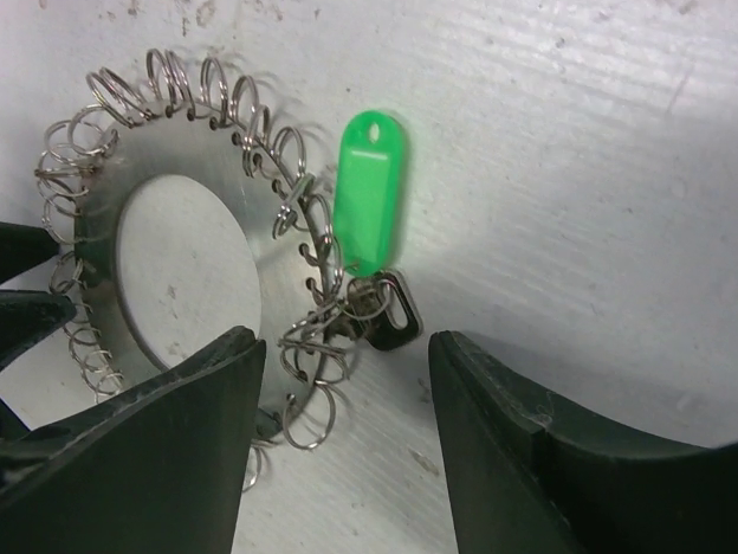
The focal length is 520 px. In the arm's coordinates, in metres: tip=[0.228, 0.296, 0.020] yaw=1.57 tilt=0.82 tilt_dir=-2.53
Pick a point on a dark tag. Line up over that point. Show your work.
Dark tag: pixel (387, 321)
Spot straight below the gripper: (371, 323)
Error right in the picture ≈ 0.006 m
Error up in the picture ≈ 0.002 m
Picture right, in the arm's axes = (cos(yaw), sin(yaw)) = (cos(1.57), sin(1.57)) = (0.001, 1.000)
Picture up, in the arm's axes = (-sin(yaw), cos(yaw)) = (-1.000, 0.001)
Move = error right · picture right + error up · picture up = 0.006 · (0.001, 1.000) + 0.002 · (-1.000, 0.001) = (-0.002, 0.006) m
Target = tip + move = (0.228, 0.296) + (-0.002, 0.006) = (0.226, 0.302) m
Distance to move = √((-0.002)² + 0.006²) = 0.006 m
Lined up before moving (within 0.02 m)? 0.006 < 0.02, so yes
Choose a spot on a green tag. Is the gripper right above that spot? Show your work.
Green tag: pixel (369, 193)
Spot straight below the gripper: (371, 323)
Error right in the picture ≈ 0.000 m
Error up in the picture ≈ 0.041 m
Picture right, in the arm's axes = (cos(yaw), sin(yaw)) = (cos(1.57), sin(1.57)) = (0.001, 1.000)
Picture up, in the arm's axes = (-sin(yaw), cos(yaw)) = (-1.000, 0.001)
Move = error right · picture right + error up · picture up = 0.000 · (0.001, 1.000) + 0.041 · (-1.000, 0.001) = (-0.041, 0.000) m
Target = tip + move = (0.228, 0.296) + (-0.041, 0.000) = (0.187, 0.296) m
Distance to move = √((-0.041)² + 0.000²) = 0.041 m
Lined up (within 0.02 m)? 0.041 ≥ 0.02, so no
